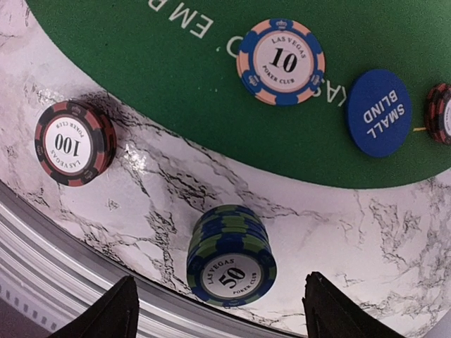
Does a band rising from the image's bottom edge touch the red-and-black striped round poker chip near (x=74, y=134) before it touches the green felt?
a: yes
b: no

a: yes

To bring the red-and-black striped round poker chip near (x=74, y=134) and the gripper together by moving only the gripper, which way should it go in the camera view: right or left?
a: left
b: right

a: left

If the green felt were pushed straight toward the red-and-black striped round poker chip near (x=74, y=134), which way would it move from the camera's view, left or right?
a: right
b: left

b: left

